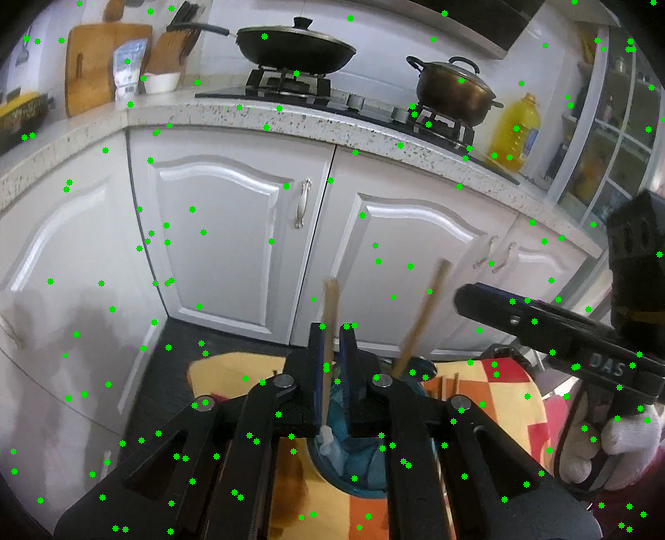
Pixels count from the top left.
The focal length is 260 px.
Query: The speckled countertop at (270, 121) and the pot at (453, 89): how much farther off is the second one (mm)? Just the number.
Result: 122
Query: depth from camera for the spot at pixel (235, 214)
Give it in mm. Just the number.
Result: 509
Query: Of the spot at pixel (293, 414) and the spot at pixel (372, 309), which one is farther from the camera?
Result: spot at pixel (372, 309)
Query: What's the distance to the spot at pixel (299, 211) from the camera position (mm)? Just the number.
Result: 485
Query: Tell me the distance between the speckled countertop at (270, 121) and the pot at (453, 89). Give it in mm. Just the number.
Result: 490
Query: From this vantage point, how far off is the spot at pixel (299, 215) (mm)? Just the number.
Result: 492
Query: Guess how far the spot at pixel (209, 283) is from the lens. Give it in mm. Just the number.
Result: 659
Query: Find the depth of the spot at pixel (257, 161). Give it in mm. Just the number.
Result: 427
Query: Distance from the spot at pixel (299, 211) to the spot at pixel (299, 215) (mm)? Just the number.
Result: 10
